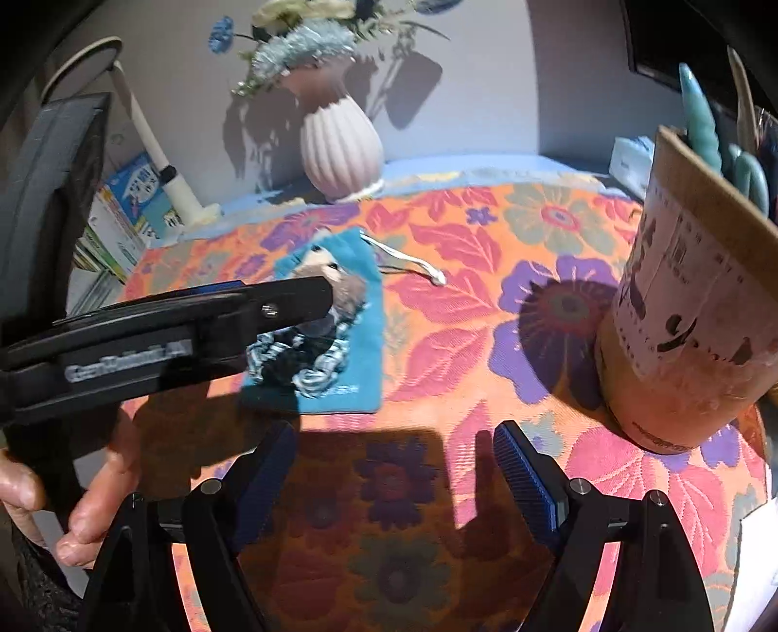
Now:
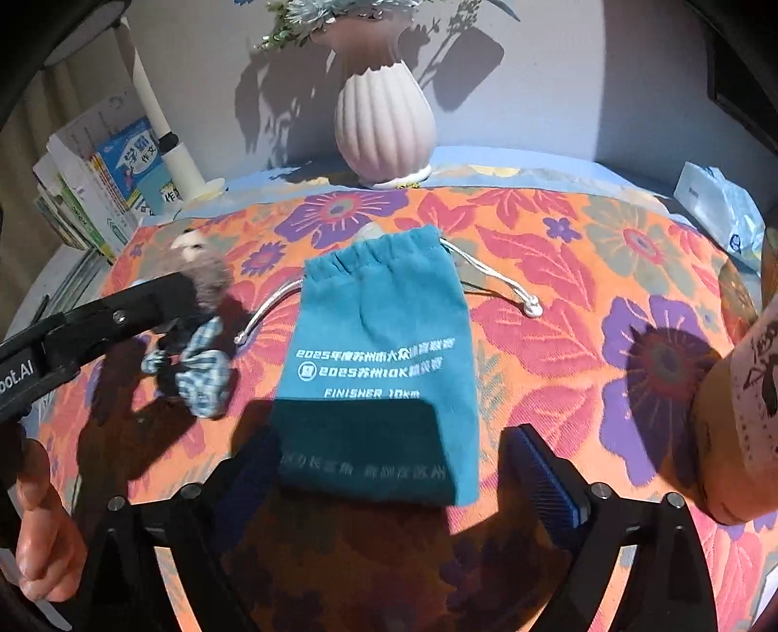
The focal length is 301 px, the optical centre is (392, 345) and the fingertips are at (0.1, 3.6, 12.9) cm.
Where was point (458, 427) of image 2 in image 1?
[369, 360]
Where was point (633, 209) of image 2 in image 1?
[556, 190]
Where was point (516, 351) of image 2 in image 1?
[422, 308]
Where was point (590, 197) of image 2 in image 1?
[514, 186]
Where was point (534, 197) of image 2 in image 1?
[462, 194]
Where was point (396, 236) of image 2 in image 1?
[332, 236]
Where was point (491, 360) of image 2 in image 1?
[402, 315]
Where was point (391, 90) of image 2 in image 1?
[339, 122]
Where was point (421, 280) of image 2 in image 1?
[349, 264]
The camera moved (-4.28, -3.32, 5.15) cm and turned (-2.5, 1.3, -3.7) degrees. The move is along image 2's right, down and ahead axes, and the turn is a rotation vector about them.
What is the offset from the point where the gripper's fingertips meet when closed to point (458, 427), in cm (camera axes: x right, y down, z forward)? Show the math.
In image 1: (369, 360)
Lens distortion: small
With the camera's turn undone = (369, 360) rotated by (2.5, -1.3, 3.7) degrees = (362, 345)
Parallax in x = 362 − 458 = -96 px
Pixels from centre = 362 − 392 = -30 px
Depth = (focal length × move right − pixels from centre × move ahead) ÷ parallax = (301 × (-4.28) − (-30) × 5.15) ÷ (-96) = (-1288.28 − (-154.5)) ÷ (-96) = -1133.78 ÷ (-96) = 11.8 cm
Right of the camera ≈ 2.7 cm
Down from the camera ≈ 3.4 cm
From the fingertips = (right, down, depth) − fingertips = (2.7, 3.4, 11.8) − (0.1, 3.6, 12.9) = (2.6, -0.2, -1.1) cm
Would the fingertips close on that exact spot? maybe
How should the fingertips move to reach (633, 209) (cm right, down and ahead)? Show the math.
In image 1: (556, 190)
Lens distortion: too large to triangulate
Depth ≈ 17.5 cm
Right of the camera ≈ 20.6 cm
Down from the camera ≈ -11.6 cm
From the fingertips = (right, down, depth) − fingertips = (20.6, -11.6, 17.5) − (0.1, 3.6, 12.9) = (20.5, -15.2, 4.6) cm
Would the fingertips close on that exact spot? no
